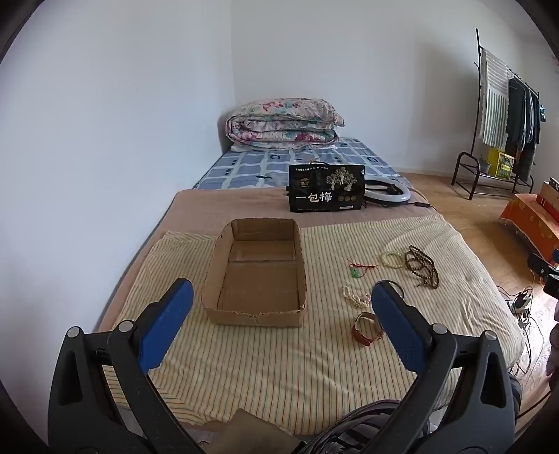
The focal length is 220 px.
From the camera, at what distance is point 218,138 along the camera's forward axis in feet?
4.059

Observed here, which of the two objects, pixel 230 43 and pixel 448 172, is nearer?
pixel 230 43

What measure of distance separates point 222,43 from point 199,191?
3.774ft

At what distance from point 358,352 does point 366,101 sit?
1.852 meters

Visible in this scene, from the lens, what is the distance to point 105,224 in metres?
0.389

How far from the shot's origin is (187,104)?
775mm

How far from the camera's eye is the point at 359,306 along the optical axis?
37.2 centimetres

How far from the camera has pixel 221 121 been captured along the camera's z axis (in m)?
1.266

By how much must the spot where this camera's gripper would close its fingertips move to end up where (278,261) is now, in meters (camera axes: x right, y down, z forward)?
(-0.004, 0.056, 0.349)

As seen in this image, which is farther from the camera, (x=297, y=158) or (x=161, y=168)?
(x=297, y=158)

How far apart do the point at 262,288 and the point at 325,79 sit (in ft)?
5.581

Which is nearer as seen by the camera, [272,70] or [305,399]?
[305,399]

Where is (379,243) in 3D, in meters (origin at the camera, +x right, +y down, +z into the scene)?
(0.258, 0.059, 0.520)

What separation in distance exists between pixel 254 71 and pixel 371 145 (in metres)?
1.201

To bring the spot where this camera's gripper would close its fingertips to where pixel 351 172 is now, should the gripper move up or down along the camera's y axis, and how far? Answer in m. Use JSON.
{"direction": "up", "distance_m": 0.181}

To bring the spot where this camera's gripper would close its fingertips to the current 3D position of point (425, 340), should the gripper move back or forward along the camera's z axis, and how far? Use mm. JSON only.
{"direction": "back", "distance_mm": 72}

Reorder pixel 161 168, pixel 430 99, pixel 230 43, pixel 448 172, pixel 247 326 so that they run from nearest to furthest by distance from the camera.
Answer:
1. pixel 247 326
2. pixel 161 168
3. pixel 230 43
4. pixel 430 99
5. pixel 448 172

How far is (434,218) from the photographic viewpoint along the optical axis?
598mm

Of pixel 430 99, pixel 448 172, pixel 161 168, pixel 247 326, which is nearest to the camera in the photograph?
pixel 247 326

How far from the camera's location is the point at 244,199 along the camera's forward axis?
2.417 feet

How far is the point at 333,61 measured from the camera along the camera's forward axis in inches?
53.56

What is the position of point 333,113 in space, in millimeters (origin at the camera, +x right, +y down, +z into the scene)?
(329, -661, 1184)

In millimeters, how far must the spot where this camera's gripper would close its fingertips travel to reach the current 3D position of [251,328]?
271

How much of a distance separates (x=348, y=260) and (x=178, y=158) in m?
0.712

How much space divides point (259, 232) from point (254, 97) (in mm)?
1459

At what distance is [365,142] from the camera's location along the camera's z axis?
1.738 meters

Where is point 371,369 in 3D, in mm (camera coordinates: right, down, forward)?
(146, 239, 262)
